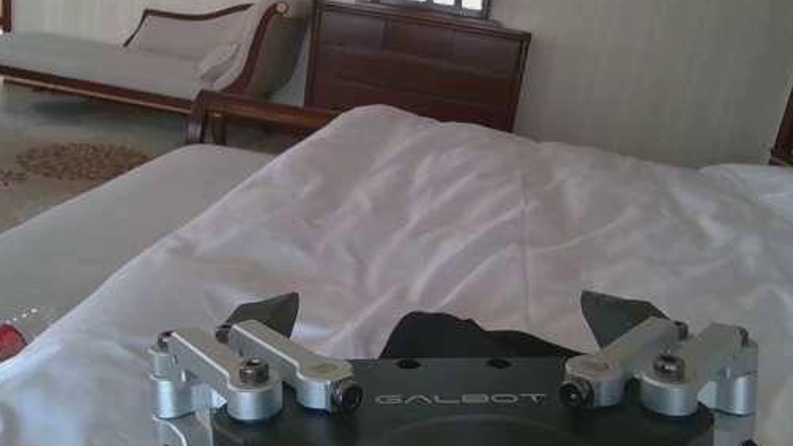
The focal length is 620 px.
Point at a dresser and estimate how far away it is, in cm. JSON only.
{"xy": [439, 66], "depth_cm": 323.5}
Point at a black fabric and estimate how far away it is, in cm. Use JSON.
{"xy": [424, 334], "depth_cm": 59.7}
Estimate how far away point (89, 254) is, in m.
1.08
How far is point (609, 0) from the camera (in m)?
3.50
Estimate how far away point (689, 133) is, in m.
3.62
